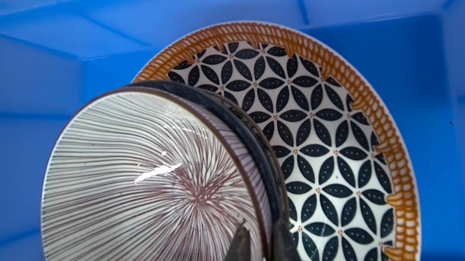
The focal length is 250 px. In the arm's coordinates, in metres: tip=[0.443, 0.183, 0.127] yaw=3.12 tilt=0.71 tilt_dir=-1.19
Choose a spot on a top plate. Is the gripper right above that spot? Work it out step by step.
Top plate: pixel (331, 153)
Spot straight below the gripper: (294, 195)
Error right in the image ≈ 0.024 m
Error up in the image ≈ 0.027 m
Image right, in the arm's axes = (cos(yaw), sin(yaw)) = (cos(3.12), sin(3.12)) = (-1.000, 0.022)
Image up, in the arm's axes = (-sin(yaw), cos(yaw)) = (-0.022, -1.000)
Move = error right * image right + error up * image up = 0.024 * (-1.000, 0.022) + 0.027 * (-0.022, -1.000) = (-0.025, -0.026) m
Goal = tip + move = (0.443, 0.183) + (-0.025, -0.026) = (0.418, 0.157) m
Distance to move = sqrt((-0.025)^2 + (-0.026)^2) = 0.036 m
Lined up (within 0.02 m)? 0.036 >= 0.02, so no
